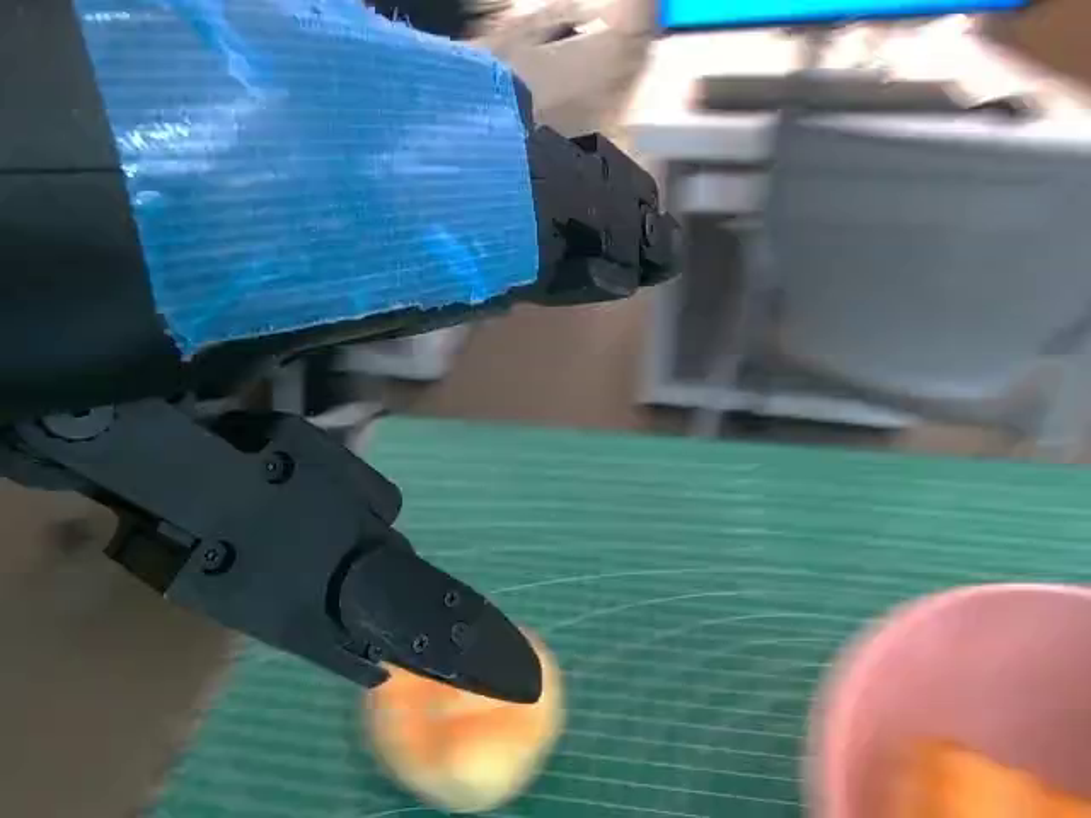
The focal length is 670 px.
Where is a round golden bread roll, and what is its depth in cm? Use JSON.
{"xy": [464, 750], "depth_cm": 25.2}
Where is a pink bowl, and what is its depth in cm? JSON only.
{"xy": [982, 668], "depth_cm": 25.0}
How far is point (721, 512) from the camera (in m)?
0.411
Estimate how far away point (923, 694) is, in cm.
24.9
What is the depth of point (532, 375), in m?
1.623
